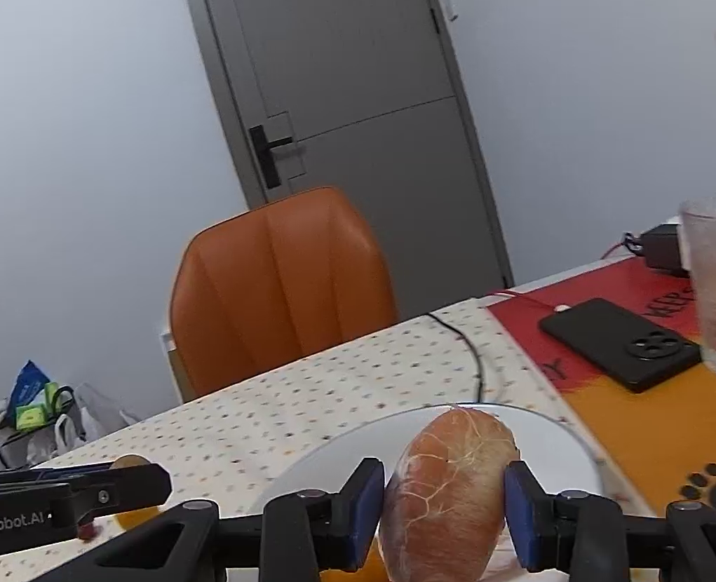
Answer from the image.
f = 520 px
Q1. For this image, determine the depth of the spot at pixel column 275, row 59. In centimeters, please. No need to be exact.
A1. About 180 cm

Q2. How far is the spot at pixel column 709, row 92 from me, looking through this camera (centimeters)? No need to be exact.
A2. About 66 cm

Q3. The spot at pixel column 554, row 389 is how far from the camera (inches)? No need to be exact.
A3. About 15 in

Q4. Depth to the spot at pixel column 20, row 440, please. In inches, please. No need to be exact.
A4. About 74 in

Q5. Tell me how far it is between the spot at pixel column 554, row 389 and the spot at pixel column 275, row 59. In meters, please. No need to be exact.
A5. About 1.76 m

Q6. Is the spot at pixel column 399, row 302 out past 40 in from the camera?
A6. Yes

